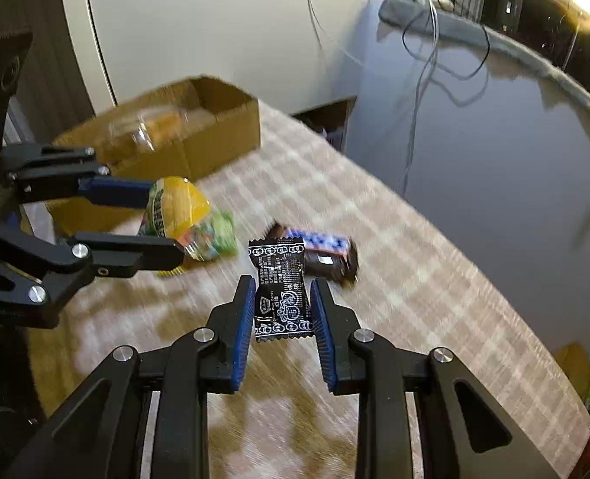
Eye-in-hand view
distance camera to the spot at (388, 326) (millimetres) ... 191
the spot at (345, 81) camera range (millimetres) ... 628
distance between the spot at (345, 81) and the spot at (456, 369) (millimetres) ... 738
